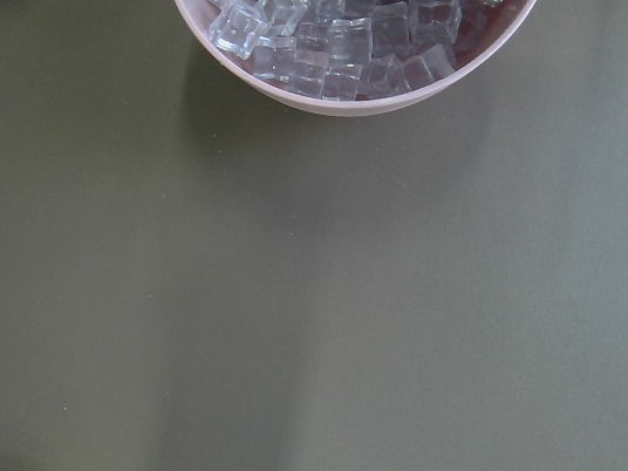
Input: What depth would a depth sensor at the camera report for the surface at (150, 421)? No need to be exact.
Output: About 14 inches.
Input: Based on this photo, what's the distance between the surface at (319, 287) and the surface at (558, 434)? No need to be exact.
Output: About 7 inches.
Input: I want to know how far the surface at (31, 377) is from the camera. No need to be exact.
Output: About 14 inches.
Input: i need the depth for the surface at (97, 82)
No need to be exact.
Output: About 15 inches.
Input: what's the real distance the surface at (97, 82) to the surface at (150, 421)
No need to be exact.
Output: About 9 inches.
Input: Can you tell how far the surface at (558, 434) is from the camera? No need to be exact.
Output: About 13 inches.
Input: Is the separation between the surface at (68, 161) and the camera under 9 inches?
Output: No.
